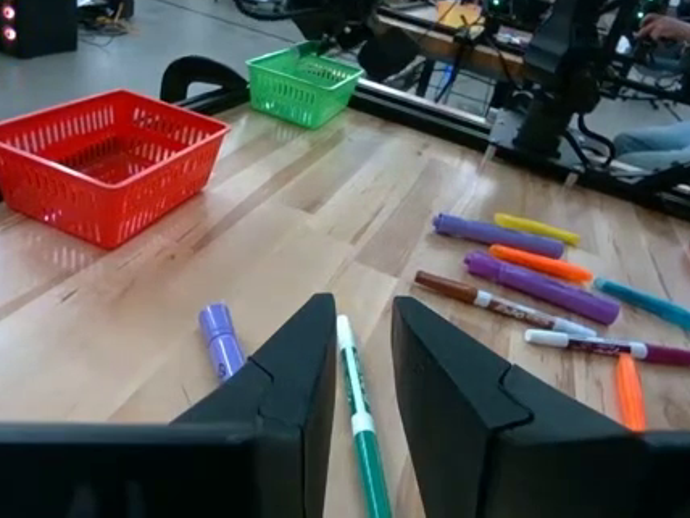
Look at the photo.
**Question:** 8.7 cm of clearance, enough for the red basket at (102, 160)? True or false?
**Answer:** False

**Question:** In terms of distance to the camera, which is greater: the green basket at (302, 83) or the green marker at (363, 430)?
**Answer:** The green basket

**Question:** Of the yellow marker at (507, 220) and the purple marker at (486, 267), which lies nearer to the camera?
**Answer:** The purple marker

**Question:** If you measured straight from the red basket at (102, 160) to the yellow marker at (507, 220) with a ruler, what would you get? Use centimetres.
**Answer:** Roughly 38.4 cm

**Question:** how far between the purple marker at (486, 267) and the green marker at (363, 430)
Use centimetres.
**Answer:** Roughly 21.1 cm

